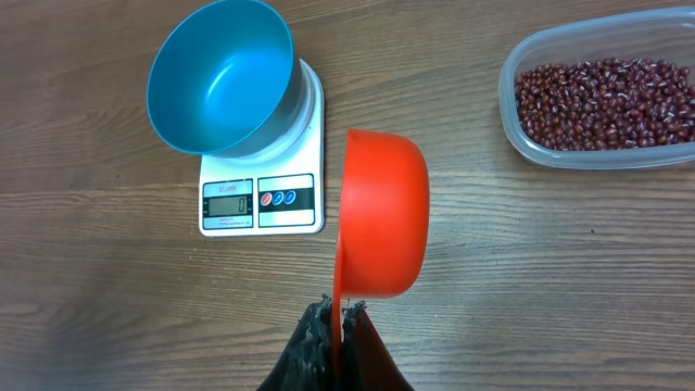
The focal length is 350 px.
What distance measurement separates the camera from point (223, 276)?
0.41m

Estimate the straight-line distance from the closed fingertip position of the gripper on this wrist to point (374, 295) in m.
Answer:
0.03

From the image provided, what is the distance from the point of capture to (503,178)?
341 millimetres

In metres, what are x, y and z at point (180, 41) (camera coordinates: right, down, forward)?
(-0.175, -0.163, 0.375)

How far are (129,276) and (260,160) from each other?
23.7 centimetres

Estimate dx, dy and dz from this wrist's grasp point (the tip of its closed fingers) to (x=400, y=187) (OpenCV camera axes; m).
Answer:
(0.017, -0.037, 0.014)

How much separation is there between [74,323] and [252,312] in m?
0.26

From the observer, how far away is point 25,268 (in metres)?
0.50

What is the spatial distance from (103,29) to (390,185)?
67.1 centimetres

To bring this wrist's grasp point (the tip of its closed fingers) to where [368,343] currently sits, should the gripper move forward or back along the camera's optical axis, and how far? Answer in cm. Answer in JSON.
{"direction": "back", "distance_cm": 2.5}

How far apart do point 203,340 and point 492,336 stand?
1.001 feet

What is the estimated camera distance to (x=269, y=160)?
0.39m

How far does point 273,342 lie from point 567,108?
0.36m

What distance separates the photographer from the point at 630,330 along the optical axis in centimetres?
28.6

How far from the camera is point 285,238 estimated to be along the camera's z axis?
1.292ft

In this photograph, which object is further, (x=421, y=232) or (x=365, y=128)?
(x=365, y=128)

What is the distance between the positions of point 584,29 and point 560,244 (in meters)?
0.18

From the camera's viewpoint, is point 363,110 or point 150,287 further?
point 150,287

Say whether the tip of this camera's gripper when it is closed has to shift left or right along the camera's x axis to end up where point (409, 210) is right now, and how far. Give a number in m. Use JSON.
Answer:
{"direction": "right", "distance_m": 0.020}

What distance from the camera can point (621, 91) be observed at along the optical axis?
0.29 metres

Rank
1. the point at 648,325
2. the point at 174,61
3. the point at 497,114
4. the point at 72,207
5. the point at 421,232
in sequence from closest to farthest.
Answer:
the point at 421,232 < the point at 648,325 < the point at 497,114 < the point at 174,61 < the point at 72,207

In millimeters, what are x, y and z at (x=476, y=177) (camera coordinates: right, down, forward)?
(130, -16, 349)

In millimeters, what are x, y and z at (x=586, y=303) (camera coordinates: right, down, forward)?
(207, 94, 298)

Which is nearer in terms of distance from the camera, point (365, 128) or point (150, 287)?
point (365, 128)

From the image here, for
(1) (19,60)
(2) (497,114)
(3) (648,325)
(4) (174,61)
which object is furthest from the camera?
(1) (19,60)

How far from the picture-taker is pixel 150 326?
420 millimetres

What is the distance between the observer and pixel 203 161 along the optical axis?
1.383 ft
